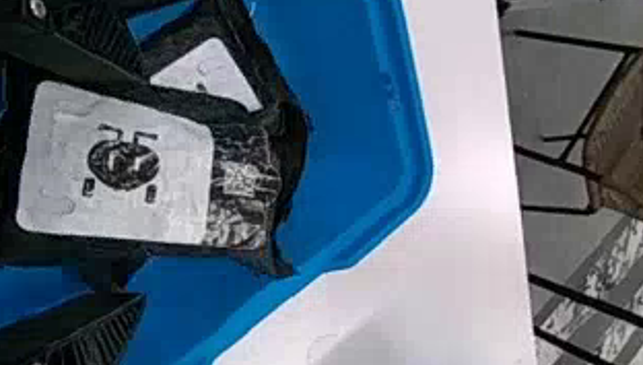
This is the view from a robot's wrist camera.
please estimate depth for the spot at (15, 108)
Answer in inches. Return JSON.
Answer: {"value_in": 5.6}
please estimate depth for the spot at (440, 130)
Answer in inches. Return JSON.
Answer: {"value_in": 14.7}
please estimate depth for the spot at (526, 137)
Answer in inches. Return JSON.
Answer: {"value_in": 75.5}
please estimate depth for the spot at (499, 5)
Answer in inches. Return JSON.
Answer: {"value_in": 41.4}
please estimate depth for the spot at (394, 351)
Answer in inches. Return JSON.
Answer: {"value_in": 15.8}
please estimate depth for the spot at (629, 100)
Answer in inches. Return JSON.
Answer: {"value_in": 55.0}
